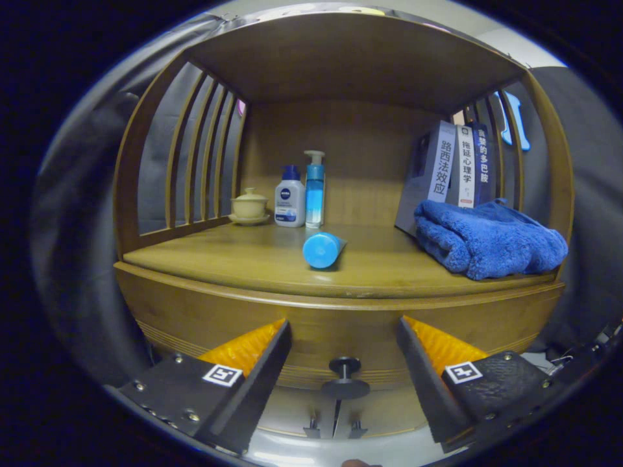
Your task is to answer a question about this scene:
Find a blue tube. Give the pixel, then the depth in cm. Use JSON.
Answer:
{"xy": [322, 250], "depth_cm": 18.1}

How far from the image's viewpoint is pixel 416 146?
40.5 centimetres

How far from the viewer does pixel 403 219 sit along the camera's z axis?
0.418 meters

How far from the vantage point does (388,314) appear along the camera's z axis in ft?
0.434

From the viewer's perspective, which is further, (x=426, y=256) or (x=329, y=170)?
(x=329, y=170)

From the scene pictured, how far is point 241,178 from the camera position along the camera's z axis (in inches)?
20.53

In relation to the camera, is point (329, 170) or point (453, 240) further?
point (329, 170)

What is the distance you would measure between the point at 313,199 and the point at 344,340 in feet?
1.178

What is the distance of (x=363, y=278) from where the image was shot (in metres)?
0.165

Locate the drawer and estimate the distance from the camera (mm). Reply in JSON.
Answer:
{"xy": [341, 327], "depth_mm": 138}

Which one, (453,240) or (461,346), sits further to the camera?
(453,240)

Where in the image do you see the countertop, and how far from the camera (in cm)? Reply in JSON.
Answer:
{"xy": [237, 259], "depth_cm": 20.8}

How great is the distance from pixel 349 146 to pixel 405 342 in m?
0.501

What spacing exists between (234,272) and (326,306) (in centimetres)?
8.6

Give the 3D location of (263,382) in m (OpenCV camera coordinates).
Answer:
(-0.028, 0.083, 0.079)

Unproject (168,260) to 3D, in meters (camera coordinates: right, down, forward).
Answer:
(-0.157, 0.030, 0.190)

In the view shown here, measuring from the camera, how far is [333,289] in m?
0.150

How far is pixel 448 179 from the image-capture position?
313 mm

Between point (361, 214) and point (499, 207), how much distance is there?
0.331 meters

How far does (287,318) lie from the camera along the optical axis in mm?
143
